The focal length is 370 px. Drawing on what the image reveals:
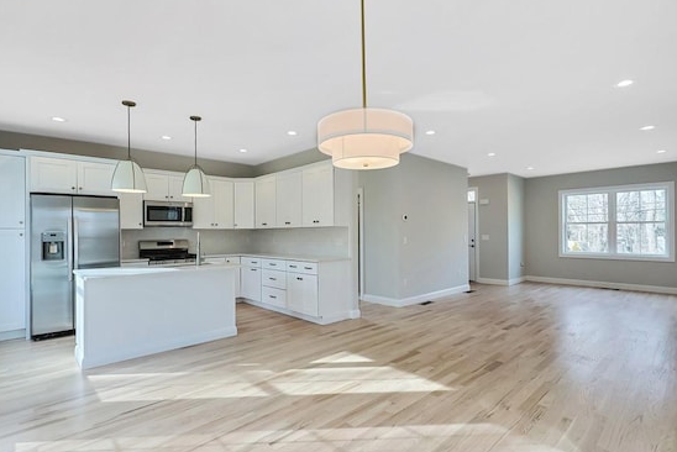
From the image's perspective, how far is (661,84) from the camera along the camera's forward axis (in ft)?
10.8

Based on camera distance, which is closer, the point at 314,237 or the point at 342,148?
the point at 342,148

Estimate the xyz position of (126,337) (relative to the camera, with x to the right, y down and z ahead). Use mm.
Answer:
(-2120, 1122, 3781)

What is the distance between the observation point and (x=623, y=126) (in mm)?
4633

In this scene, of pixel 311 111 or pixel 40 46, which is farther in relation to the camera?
pixel 311 111

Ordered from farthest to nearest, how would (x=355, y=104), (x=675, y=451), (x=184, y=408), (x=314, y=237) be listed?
(x=314, y=237) → (x=355, y=104) → (x=184, y=408) → (x=675, y=451)

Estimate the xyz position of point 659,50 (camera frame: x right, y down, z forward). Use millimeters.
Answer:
(2405, -1320, 2694)

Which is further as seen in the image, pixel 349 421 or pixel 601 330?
pixel 601 330

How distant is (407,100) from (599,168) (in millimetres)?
6275

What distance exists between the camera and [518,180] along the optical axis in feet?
28.9

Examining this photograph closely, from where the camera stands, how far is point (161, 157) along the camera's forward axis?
6.31 meters

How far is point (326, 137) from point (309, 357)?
2.48 metres

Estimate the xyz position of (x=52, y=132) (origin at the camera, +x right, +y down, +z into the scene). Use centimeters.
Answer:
(-382, -125, 510)

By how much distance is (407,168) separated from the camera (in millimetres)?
6242

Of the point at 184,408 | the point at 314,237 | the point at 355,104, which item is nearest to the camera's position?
the point at 184,408

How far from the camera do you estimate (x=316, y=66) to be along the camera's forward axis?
3026mm

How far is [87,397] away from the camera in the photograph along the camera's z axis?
2.93 meters

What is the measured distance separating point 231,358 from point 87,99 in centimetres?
298

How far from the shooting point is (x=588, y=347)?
388cm

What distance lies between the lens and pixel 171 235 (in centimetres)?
638

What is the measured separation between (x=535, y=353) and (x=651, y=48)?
2.86m

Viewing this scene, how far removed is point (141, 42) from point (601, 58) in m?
3.47

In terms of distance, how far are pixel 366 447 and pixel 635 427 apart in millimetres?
1745
